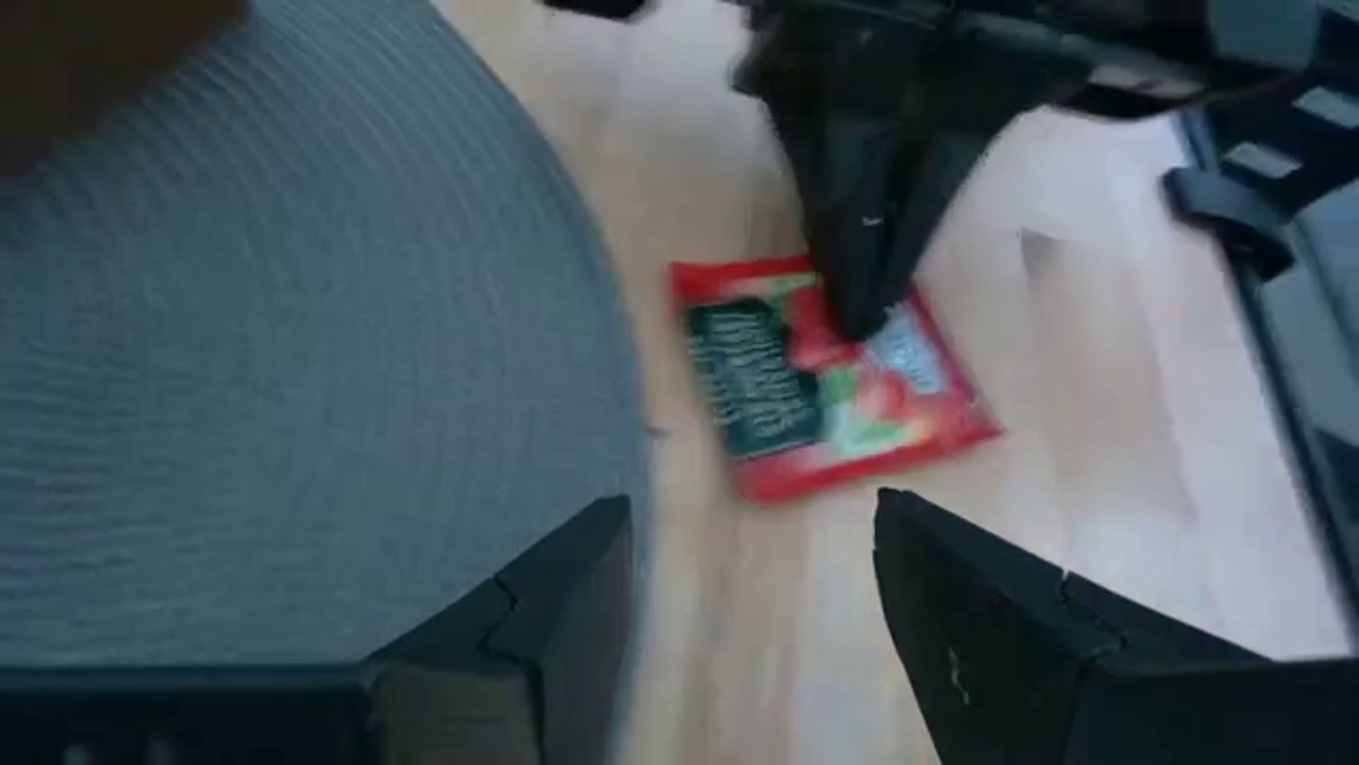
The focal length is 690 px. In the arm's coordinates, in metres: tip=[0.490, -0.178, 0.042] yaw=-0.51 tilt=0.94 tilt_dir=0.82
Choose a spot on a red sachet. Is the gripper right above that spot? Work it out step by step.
Red sachet: at (829, 383)
Where the gripper would land: (669, 584)
Error right in the picture ≈ 0.041 m
Error up in the picture ≈ 0.055 m
Picture right, in the arm's axes = (cos(yaw), sin(yaw)) = (cos(-0.51), sin(-0.51)) = (0.873, -0.488)
Picture up, in the arm's axes = (-sin(yaw), cos(yaw)) = (0.488, 0.873)
Move = error right · picture right + error up · picture up = 0.041 · (0.873, -0.488) + 0.055 · (0.488, 0.873) = (0.063, 0.028) m
Target = tip + move = (0.490, -0.178) + (0.063, 0.028) = (0.553, -0.150) m
Distance to move = √(0.063² + 0.028²) = 0.069 m
Lined up (within 0.02 m)? 0.069 ≥ 0.02, so no
